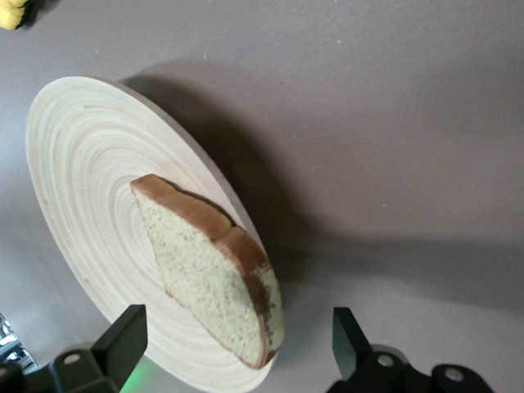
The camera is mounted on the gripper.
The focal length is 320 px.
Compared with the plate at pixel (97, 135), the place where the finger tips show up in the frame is lower.
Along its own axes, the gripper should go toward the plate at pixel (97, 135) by 0.13 meters left and 0.10 meters up.
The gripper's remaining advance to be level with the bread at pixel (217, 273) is 0.03 meters.
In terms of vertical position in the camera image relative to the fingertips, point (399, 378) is further down.
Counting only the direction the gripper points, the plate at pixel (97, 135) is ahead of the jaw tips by 0.11 meters.
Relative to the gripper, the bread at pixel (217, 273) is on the left.
